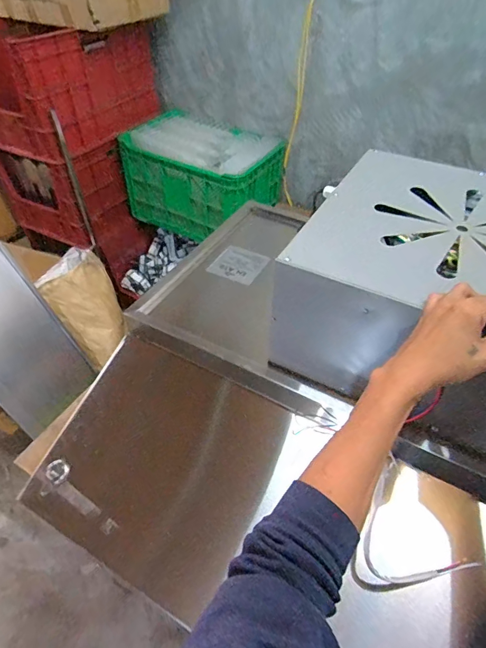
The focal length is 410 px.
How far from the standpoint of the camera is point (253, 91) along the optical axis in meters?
1.377

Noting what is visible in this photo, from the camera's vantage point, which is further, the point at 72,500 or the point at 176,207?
the point at 176,207

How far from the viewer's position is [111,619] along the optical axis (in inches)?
47.64

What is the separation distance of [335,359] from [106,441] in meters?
0.409

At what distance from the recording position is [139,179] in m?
1.448

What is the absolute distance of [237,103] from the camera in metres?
1.430

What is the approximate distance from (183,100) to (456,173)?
1.127 meters

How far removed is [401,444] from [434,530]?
13.0 cm

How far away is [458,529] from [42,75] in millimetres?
1428

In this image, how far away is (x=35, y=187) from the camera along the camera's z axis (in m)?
1.450

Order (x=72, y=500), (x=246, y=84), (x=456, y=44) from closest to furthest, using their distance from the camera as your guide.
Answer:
(x=72, y=500) → (x=456, y=44) → (x=246, y=84)

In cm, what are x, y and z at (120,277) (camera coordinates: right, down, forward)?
(-49.2, -18.8, 163.8)

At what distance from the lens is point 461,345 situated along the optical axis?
0.390 m

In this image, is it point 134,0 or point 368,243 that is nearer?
point 368,243

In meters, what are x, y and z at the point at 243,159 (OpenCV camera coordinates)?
(0.003, -0.550, 1.364)

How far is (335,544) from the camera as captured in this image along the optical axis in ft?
1.080

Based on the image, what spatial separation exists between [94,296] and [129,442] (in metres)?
0.869

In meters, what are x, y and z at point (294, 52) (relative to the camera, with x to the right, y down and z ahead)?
(0.154, -0.812, 1.219)

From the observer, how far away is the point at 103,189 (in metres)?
1.484

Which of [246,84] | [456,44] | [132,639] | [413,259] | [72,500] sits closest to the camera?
[413,259]

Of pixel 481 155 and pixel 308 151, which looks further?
pixel 308 151

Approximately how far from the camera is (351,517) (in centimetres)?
34.1

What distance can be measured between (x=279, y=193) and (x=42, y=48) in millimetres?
816
